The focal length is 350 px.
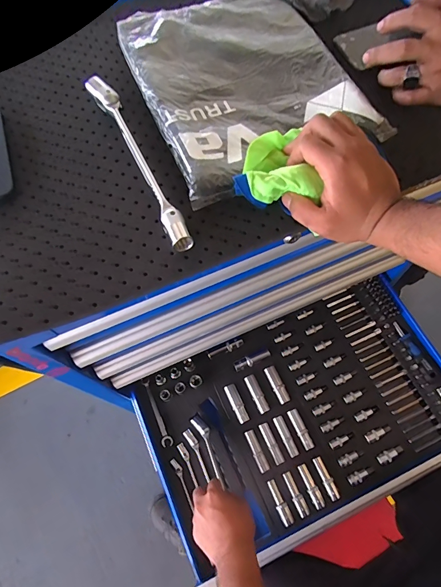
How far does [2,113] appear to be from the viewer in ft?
1.547

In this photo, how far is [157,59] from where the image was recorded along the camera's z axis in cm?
48.2

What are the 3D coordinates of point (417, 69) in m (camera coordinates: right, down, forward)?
(0.229, -0.257, 0.419)

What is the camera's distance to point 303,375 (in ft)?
2.311

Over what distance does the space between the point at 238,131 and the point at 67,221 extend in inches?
8.70

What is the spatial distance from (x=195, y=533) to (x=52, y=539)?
89.2 cm

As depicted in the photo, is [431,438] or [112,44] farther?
[431,438]

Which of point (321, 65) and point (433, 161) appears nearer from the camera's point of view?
point (433, 161)

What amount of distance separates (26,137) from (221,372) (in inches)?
19.44

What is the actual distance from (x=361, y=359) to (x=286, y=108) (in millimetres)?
499

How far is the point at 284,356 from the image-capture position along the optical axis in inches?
28.40

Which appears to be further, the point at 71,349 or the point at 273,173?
the point at 71,349

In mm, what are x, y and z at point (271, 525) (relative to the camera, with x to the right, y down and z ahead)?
(89, 406, 590)

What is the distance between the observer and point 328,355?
720mm

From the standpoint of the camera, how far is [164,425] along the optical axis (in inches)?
26.98

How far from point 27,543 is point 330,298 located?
121.3 cm

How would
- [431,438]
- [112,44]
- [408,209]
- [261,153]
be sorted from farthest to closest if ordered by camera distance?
[431,438], [112,44], [261,153], [408,209]

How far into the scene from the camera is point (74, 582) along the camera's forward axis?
1.040 metres

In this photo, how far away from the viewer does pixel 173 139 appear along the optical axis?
42.3cm

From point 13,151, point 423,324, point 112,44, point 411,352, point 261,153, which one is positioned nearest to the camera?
point 261,153

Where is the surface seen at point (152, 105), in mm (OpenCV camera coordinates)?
(-82, -227, 453)

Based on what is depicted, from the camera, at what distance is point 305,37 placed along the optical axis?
0.477 metres

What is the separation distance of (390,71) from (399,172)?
0.413ft
